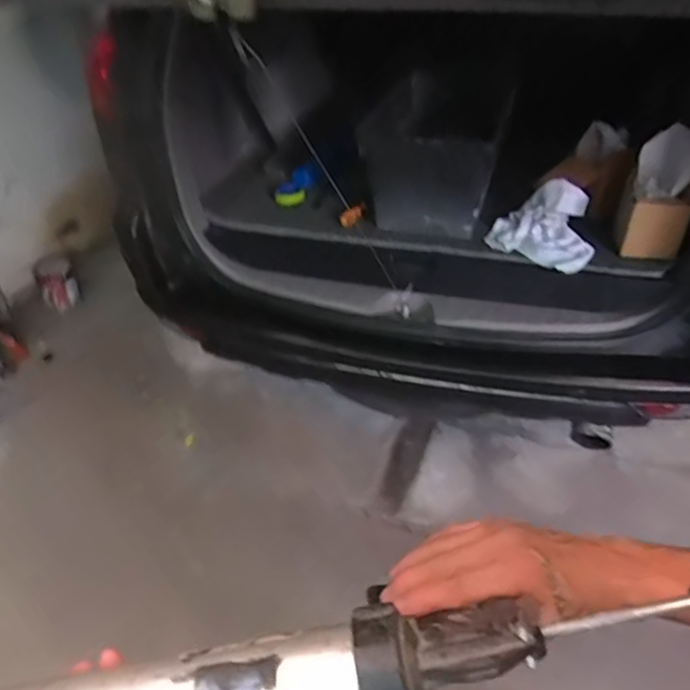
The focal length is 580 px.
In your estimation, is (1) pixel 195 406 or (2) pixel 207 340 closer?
(2) pixel 207 340

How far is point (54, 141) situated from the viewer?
2.435 m

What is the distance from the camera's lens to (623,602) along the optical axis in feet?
1.323

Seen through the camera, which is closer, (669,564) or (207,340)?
(669,564)

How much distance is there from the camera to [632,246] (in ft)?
4.334

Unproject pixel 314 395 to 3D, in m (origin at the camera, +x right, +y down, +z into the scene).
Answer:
(-0.100, 0.168, 1.925)

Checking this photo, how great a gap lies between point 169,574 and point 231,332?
0.720 m

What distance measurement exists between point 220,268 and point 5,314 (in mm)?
1586

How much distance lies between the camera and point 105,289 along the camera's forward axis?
249.2 centimetres

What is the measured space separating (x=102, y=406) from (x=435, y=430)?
138.0cm

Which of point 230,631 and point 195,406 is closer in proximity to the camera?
point 230,631

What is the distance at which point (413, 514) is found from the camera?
1764mm

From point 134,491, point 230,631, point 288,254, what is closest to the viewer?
point 288,254

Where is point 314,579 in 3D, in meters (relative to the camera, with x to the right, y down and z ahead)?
(-0.086, 0.674, 1.663)

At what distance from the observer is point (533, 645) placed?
0.324 m

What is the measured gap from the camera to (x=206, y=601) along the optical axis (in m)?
1.632

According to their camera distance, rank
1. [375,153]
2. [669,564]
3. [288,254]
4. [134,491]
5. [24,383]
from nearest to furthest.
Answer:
[669,564] → [375,153] → [288,254] → [134,491] → [24,383]

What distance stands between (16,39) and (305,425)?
1787 mm

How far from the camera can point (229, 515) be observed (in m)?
1.691

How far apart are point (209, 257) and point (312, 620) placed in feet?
3.403

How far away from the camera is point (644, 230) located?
1.266 meters

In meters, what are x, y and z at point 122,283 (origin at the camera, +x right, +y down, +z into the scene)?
(-0.950, -0.265, 2.472)

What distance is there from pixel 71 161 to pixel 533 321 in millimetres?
2133
